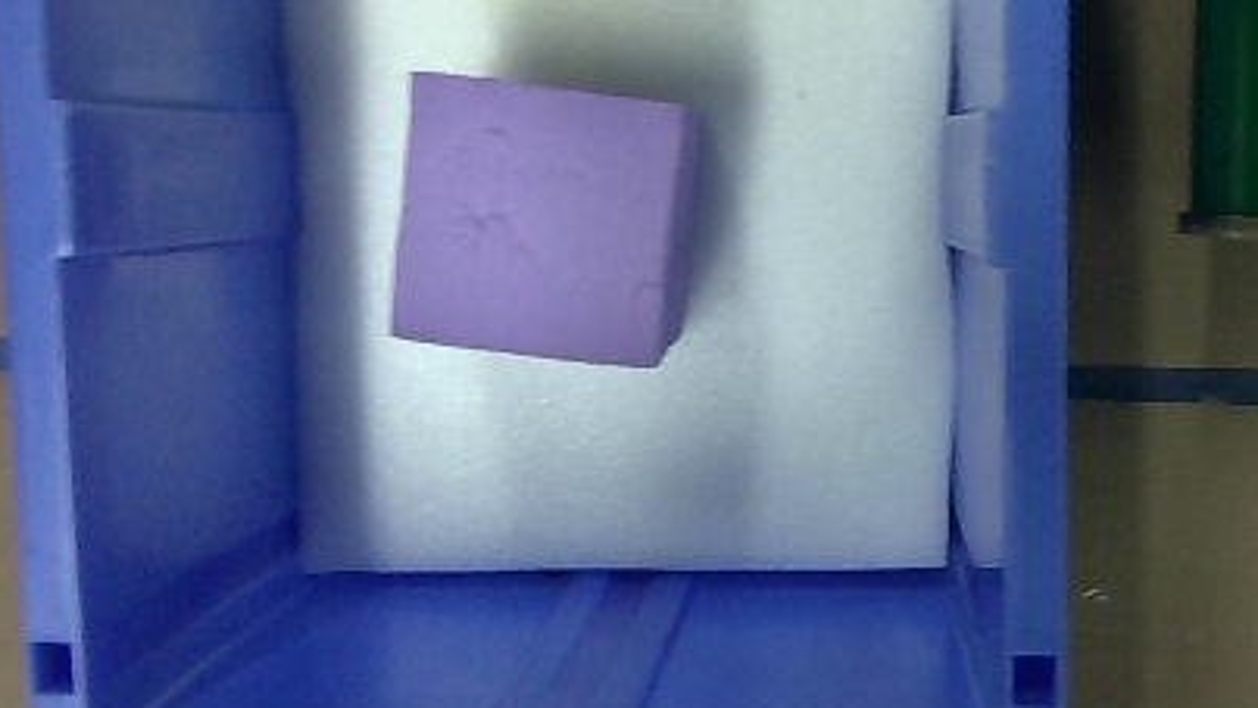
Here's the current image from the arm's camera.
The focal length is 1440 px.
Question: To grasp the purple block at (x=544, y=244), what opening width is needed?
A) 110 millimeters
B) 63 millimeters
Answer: B

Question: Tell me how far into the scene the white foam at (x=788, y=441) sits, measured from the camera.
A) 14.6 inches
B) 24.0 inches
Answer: A

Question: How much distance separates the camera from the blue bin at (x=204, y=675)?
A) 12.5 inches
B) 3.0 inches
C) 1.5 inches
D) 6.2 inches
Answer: A

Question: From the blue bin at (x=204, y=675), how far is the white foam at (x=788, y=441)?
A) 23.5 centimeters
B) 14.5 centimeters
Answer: B

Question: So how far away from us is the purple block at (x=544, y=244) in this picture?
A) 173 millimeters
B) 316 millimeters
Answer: B

